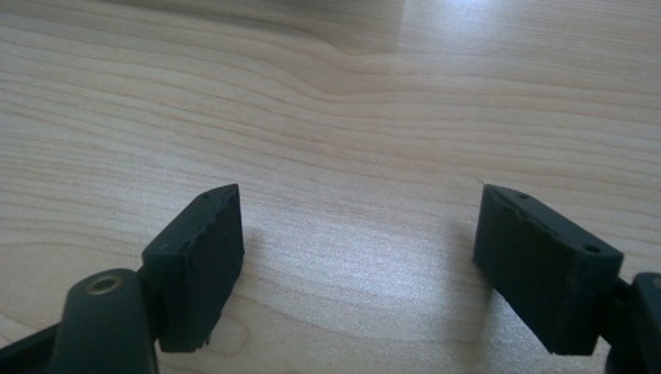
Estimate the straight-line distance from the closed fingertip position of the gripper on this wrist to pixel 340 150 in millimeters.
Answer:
24

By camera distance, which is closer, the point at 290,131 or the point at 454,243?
the point at 454,243

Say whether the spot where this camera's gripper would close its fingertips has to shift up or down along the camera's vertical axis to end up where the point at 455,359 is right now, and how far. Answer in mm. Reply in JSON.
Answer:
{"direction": "down", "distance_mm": 40}

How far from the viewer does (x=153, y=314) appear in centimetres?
6.3

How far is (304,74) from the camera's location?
14.4 centimetres

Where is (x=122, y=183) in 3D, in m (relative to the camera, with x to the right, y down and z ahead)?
(-0.073, -0.001, 0.119)

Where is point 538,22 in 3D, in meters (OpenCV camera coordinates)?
(0.100, -0.079, 0.161)

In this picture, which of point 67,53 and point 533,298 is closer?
point 533,298

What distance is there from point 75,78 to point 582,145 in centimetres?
20.6

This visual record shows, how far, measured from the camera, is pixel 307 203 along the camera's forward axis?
11.4cm

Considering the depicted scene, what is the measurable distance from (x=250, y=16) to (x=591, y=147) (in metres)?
0.16

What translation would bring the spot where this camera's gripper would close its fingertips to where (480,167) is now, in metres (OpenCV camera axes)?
(0.045, -0.013, 0.009)

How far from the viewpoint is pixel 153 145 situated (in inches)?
4.98

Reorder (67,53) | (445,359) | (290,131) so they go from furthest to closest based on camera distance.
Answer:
(67,53) → (290,131) → (445,359)

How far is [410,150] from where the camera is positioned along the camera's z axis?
12.5 cm

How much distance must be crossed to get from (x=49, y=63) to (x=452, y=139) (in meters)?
0.18

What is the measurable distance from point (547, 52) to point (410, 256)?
0.389ft

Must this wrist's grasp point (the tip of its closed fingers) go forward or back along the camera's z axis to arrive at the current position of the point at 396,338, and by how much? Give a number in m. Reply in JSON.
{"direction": "back", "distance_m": 0.019}

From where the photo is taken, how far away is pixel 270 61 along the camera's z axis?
5.84 inches

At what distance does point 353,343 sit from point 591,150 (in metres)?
0.11

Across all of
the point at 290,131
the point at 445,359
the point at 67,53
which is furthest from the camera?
the point at 67,53

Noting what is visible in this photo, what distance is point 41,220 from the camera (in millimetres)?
112

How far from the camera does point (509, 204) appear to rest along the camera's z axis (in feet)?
0.25

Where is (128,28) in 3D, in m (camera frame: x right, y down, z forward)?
(-0.096, -0.075, 0.160)

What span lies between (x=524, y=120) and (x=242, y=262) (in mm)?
117

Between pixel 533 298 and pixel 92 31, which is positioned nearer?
pixel 533 298

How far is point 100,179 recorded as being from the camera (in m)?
0.12
